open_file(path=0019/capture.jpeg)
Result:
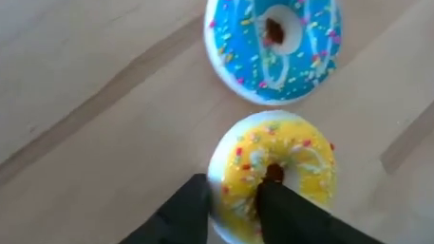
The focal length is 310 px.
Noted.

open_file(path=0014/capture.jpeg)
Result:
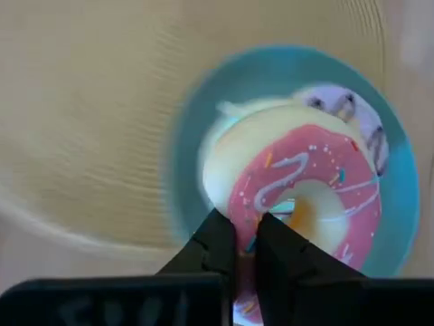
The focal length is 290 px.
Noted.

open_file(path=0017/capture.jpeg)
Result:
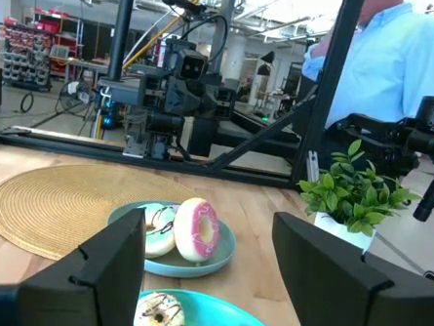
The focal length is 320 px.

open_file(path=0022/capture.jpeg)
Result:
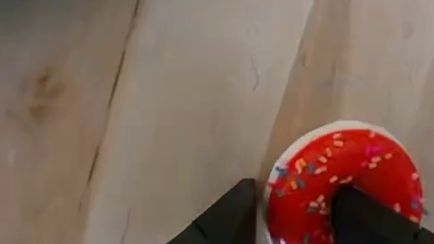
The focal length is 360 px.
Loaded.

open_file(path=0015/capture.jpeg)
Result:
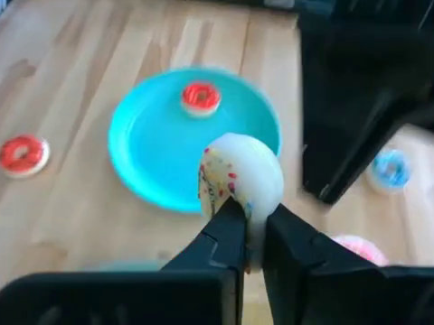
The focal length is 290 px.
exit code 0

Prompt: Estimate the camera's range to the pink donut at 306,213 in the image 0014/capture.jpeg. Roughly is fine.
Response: 0.12 metres.

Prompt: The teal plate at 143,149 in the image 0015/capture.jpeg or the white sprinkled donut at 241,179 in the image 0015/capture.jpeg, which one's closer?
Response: The white sprinkled donut.

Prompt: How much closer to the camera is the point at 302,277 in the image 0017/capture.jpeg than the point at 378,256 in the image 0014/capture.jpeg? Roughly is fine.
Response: 0.13 metres.

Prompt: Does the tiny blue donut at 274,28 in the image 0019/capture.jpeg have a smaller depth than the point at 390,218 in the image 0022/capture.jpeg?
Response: No.

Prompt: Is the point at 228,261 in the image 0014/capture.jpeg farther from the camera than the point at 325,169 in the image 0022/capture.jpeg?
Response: No.

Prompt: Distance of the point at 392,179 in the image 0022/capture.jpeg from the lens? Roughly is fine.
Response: 0.10 metres.

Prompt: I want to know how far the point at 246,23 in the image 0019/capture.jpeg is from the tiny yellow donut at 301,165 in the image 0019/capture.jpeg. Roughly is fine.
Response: 0.06 metres.

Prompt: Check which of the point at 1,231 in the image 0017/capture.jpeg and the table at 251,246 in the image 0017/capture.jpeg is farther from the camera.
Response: The table at 251,246 in the image 0017/capture.jpeg.

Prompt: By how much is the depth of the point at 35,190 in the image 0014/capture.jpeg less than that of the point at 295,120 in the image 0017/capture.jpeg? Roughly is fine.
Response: 0.61 metres.

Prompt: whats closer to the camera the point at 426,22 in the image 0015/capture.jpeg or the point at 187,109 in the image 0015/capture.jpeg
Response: The point at 426,22 in the image 0015/capture.jpeg.

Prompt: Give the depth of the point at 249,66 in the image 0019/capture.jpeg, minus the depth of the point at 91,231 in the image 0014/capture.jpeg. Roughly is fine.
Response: -0.08 metres.

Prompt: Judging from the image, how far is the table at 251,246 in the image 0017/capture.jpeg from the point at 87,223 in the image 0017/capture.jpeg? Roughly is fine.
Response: 0.26 metres.

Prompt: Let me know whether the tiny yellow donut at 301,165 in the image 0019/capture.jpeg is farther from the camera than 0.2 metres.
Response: No.

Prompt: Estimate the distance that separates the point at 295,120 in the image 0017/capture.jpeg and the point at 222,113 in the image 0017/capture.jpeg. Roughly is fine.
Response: 0.25 metres.

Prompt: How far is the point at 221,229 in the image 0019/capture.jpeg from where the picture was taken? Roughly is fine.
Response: 0.11 metres.

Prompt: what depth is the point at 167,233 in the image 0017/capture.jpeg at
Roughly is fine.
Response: 0.41 metres.

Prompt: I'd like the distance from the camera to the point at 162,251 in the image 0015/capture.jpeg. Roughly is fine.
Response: 0.30 metres.

